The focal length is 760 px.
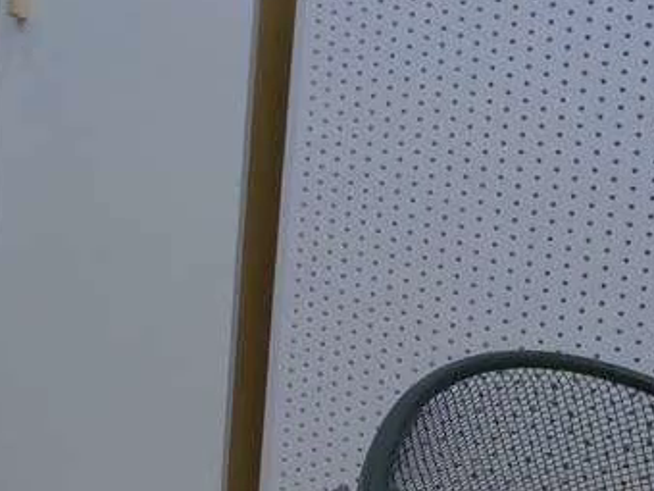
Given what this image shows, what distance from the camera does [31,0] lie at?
1021mm

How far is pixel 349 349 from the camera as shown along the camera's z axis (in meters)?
0.77

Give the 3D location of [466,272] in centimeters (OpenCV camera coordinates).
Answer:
(13.4, 2.7, 73.0)

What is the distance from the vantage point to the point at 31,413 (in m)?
0.97

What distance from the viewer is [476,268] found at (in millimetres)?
727

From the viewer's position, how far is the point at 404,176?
2.510 feet

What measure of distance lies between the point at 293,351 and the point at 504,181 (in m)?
0.28

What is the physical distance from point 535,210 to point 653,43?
173 millimetres

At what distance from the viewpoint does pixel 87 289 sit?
950mm

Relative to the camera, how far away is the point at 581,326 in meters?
0.68

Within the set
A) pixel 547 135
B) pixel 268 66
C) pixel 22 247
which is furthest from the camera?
pixel 22 247

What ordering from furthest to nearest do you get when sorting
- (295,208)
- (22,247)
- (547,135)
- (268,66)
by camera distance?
(22,247) > (268,66) > (295,208) > (547,135)

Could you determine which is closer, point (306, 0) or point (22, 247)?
point (306, 0)

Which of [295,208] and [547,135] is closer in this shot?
[547,135]

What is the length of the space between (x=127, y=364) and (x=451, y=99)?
0.49 m

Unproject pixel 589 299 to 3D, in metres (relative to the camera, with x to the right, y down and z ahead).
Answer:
(0.237, 0.049, 0.683)

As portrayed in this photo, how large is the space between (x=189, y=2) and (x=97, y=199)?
0.26 meters

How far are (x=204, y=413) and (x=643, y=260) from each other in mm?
499

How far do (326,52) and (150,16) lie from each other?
0.846ft

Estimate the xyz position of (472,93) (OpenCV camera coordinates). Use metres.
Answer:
(0.139, -0.143, 0.746)

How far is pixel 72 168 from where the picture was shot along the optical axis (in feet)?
3.19

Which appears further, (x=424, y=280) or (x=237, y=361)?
(x=237, y=361)

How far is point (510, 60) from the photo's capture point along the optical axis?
0.73 metres
